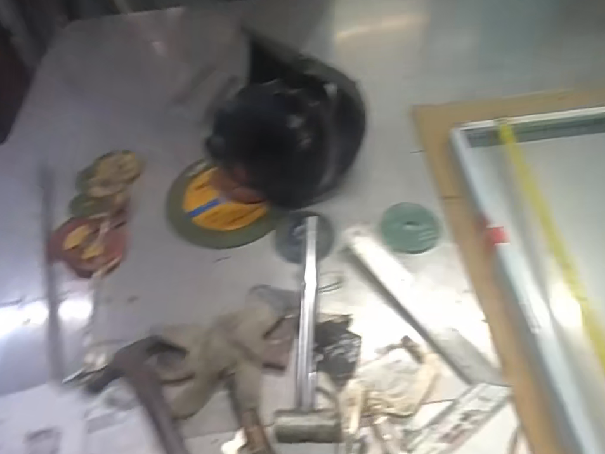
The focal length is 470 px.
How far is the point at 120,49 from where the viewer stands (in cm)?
133.3

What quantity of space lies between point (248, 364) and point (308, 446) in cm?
21.6

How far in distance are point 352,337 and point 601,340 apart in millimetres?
297

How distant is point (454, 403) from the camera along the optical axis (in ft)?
1.841

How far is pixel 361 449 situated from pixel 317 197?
37.7 centimetres

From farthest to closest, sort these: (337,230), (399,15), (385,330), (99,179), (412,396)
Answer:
(399,15) > (99,179) > (337,230) > (385,330) > (412,396)

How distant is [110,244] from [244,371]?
30.7cm

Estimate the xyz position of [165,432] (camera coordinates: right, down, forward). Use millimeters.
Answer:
(-165, 248, 562)

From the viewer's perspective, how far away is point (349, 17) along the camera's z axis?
1.590 meters

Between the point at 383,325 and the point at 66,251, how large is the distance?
0.492 meters

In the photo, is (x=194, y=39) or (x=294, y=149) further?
(x=194, y=39)

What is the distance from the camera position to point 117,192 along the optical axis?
2.616 ft

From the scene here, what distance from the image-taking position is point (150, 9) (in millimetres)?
1491

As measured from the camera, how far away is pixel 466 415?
548 mm

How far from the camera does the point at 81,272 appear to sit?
0.702 metres

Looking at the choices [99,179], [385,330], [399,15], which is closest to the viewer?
[385,330]

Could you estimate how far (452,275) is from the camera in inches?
26.08

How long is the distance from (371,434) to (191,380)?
0.234 m

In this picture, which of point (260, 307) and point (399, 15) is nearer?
point (260, 307)

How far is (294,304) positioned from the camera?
0.629 m

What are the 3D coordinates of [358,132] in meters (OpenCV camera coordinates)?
(0.091, -0.154, 0.756)

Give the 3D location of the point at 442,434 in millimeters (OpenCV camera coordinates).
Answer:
(162, 239, 539)

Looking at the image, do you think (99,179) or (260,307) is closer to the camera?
(260,307)
